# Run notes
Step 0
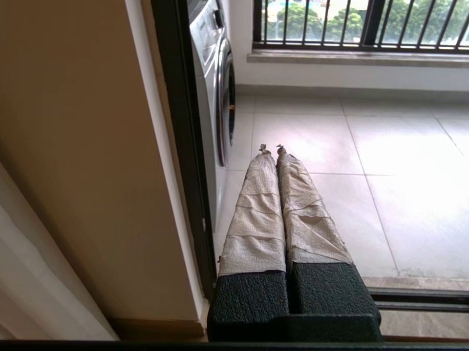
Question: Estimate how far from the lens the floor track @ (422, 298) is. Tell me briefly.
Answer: The floor track @ (422, 298) lies at roughly 107 centimetres from the camera.

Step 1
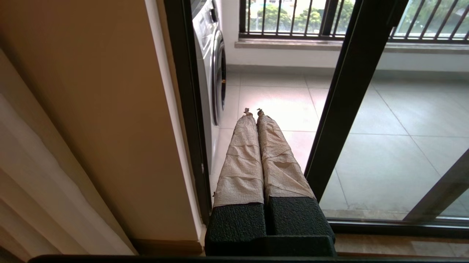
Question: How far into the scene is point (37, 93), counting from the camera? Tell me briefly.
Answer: Seen from the camera, point (37, 93) lies at a depth of 60 centimetres.

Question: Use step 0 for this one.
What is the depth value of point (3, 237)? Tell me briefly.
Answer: The distance between the lens and point (3, 237) is 69 centimetres.

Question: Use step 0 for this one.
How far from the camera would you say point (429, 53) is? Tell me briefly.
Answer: The camera sees point (429, 53) at a depth of 217 centimetres.

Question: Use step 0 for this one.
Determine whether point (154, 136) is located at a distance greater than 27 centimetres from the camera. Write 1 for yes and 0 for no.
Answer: 1

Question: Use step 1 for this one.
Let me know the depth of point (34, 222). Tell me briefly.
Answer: Point (34, 222) is at a depth of 67 centimetres.

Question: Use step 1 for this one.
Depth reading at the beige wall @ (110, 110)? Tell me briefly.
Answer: The distance between the lens and the beige wall @ (110, 110) is 60 centimetres.

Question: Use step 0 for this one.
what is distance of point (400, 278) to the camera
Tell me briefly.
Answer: The depth of point (400, 278) is 119 centimetres.

